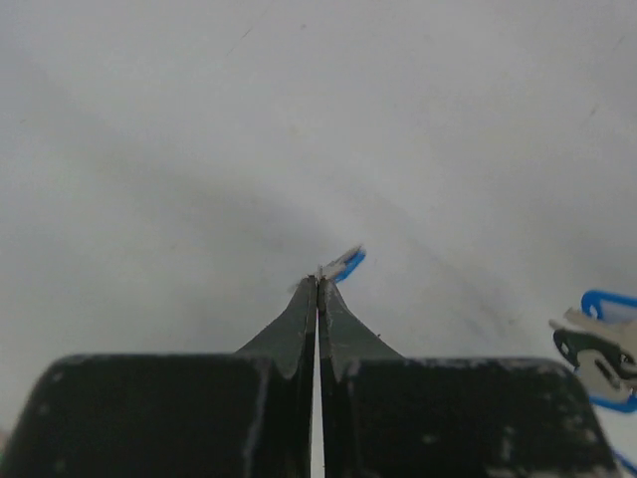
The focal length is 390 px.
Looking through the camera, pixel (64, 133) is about 9.8 inches away.
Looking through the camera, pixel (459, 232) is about 10.0 inches away.
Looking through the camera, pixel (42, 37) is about 10.1 inches away.
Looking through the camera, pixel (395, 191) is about 10.1 inches away.
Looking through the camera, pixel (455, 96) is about 10.5 inches away.
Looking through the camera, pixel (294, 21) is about 10.6 inches away.
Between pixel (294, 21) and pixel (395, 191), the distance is 5.5 inches.
